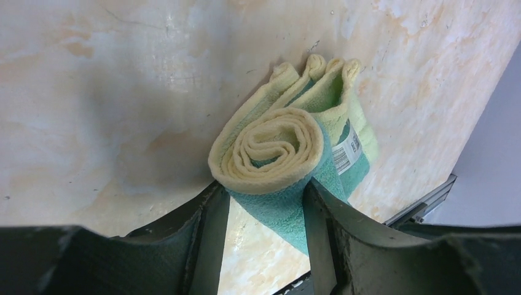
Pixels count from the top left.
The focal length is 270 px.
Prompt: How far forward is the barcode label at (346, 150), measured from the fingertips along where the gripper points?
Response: 0.9 inches.

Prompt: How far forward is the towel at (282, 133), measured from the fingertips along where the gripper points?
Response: 0.2 inches.

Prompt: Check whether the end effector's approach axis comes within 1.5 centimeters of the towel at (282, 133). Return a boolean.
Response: False

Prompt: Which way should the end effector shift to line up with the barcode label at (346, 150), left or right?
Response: Right.

